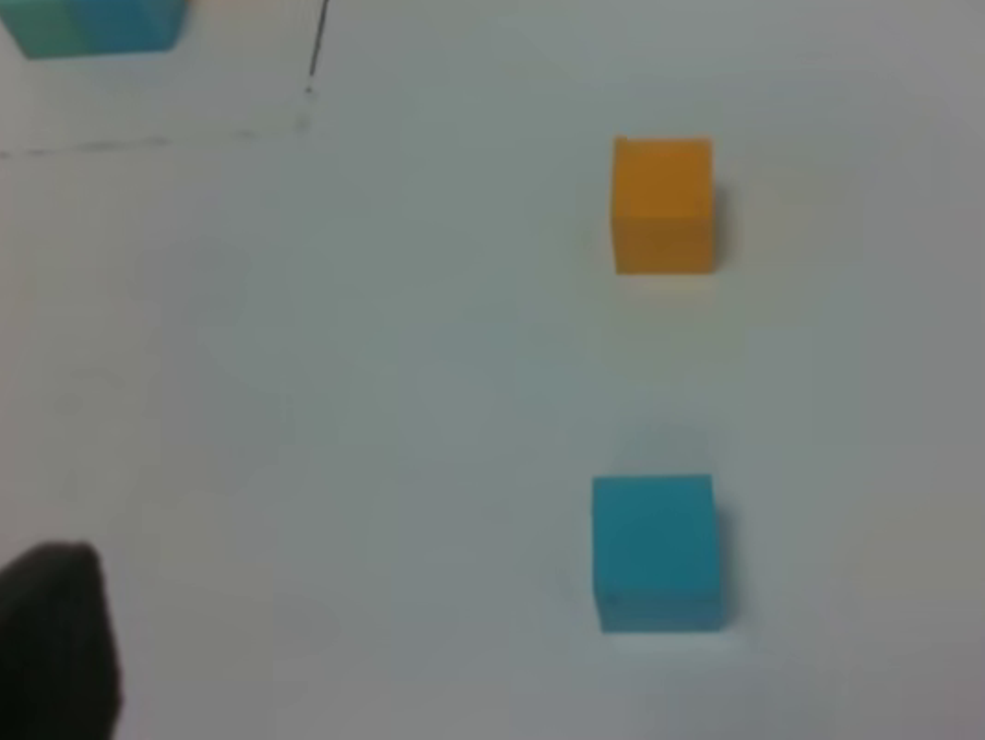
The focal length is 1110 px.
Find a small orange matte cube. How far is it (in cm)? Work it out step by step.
Location: (663, 178)
Endpoints: (662, 139), (662, 274)
Size in the image = 274 - 139 = 135 px
True size ~ 5.0 cm
Depth = focal length * true size / size in the image = 1110 * 5.0 / 135 = 41.1 cm
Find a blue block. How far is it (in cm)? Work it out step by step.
Location: (653, 523)
Endpoints: (658, 477), (658, 632)
Size in the image = 632 - 477 = 155 px
True size ~ 4.7 cm
Depth = focal length * true size / size in the image = 1110 * 4.7 / 155 = 33.7 cm
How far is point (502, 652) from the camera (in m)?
0.35
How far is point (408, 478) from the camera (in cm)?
38.6
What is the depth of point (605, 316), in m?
0.41
